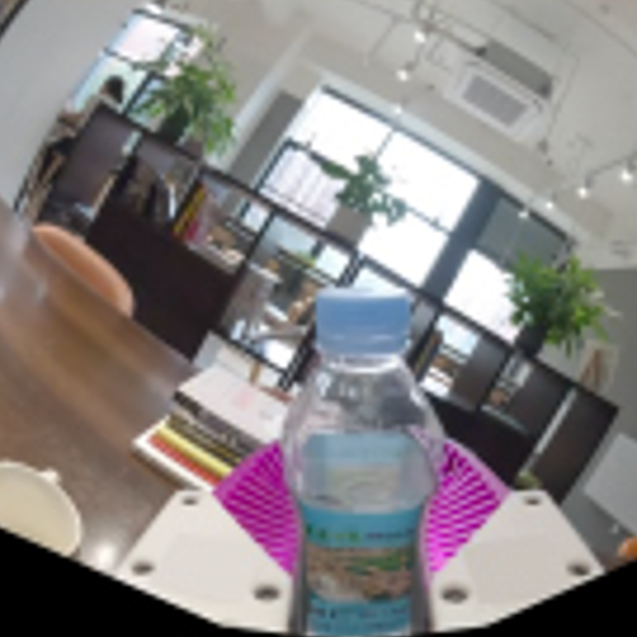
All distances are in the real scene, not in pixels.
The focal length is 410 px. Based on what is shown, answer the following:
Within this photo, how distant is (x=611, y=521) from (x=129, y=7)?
5.935 meters

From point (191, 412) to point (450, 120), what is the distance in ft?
19.772

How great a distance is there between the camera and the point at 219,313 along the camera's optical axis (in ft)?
5.363

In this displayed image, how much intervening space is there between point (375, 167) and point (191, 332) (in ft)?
3.442

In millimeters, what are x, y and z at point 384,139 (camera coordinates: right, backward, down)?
(1005, -5948, -2780)

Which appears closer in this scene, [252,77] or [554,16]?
[554,16]

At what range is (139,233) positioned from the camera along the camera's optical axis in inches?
63.52

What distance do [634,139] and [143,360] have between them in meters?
5.064

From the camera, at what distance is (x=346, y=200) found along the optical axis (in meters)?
1.800

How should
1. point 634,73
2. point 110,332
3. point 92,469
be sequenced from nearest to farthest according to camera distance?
1. point 92,469
2. point 110,332
3. point 634,73

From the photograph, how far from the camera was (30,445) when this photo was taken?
0.328 meters

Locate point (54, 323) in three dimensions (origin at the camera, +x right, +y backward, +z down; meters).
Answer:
(-0.445, -0.588, 0.022)

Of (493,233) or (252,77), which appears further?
(493,233)

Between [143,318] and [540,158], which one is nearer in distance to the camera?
[143,318]

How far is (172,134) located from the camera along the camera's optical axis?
5.497ft

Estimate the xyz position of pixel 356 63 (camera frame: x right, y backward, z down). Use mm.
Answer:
(514, -5408, -3850)

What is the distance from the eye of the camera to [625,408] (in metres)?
3.349

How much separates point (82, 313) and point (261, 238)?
999mm

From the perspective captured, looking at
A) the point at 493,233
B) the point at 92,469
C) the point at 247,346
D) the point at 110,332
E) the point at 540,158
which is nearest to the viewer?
the point at 92,469

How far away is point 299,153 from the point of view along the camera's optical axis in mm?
6079

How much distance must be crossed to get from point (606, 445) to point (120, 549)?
4495mm

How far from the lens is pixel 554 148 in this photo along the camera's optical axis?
4.667 m

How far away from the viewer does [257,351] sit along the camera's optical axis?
163.9cm
